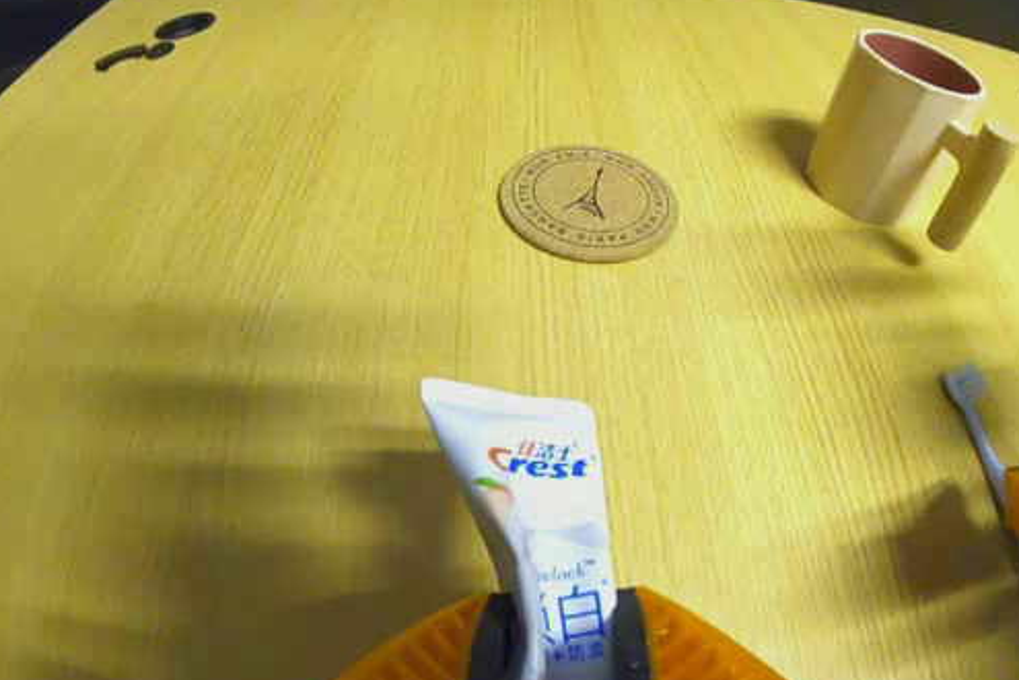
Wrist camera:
To bring the camera into contact with one of the toothpaste tube or the beige cup, which needs less travel?
Answer:
the toothpaste tube
Would a student be correct in claiming the camera is closer to the toothpaste tube than to the beige cup?
Answer:
yes
Sweeping your eyes across from the right edge, would the beige cup be seen before or after the midpoint?
Answer:
before
Moving a pointer rightward across the image, is the beige cup reached after the toothpaste tube?
Answer:
yes
